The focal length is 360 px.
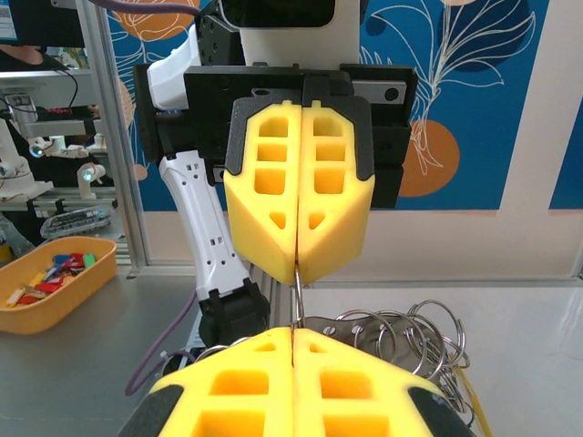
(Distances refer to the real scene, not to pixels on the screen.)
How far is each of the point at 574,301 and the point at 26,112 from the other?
115.4 centimetres

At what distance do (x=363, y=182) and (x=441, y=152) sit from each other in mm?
675

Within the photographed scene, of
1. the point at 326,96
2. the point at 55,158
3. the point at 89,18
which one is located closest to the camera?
the point at 326,96

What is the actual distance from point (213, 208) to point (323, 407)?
1.433 ft

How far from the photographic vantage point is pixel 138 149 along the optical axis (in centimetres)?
71.4

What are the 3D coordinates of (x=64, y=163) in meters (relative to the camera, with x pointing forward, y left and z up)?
(1.147, 0.729, 0.178)

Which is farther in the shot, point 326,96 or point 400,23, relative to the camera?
point 400,23

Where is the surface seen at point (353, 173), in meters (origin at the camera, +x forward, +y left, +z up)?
(0.116, -0.021, 0.015)

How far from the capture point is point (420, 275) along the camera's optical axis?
0.842m

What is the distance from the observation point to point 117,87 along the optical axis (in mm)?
660

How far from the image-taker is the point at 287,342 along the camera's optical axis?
0.082m

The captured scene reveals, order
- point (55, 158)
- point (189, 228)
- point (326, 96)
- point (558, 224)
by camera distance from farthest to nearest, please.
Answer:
point (55, 158) → point (558, 224) → point (189, 228) → point (326, 96)

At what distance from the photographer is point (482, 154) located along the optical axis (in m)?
0.718

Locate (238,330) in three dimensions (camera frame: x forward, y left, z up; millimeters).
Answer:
(449, 65, -140)

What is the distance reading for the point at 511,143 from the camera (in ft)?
2.325

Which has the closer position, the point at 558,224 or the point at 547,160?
the point at 547,160

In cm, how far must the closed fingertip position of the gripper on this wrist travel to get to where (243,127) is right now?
7.6

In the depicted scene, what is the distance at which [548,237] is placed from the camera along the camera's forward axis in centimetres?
80.1

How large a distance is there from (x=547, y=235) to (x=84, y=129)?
1.048m

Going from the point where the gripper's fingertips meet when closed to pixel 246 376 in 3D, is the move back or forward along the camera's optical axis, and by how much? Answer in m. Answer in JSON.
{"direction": "back", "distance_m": 0.022}

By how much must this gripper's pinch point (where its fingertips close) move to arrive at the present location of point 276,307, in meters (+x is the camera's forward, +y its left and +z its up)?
(0.585, 0.026, -0.135)

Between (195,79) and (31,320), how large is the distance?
621mm

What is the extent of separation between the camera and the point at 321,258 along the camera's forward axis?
109 millimetres

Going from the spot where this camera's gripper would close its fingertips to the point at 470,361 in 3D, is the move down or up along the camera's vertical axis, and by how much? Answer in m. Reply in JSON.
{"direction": "down", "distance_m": 0.186}

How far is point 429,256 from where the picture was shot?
0.819m

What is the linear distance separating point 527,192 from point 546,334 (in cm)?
30.5
